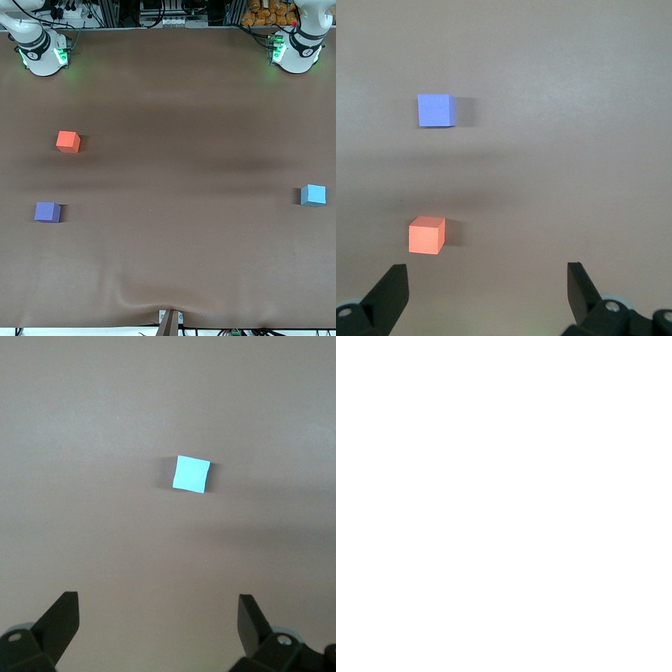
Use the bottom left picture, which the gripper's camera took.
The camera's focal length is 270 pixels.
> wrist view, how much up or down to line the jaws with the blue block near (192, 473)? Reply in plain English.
Offset is 0.094 metres up.
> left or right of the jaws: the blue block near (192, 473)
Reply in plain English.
Right!
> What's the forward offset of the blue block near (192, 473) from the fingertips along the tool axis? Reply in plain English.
Close to 0.345 metres.
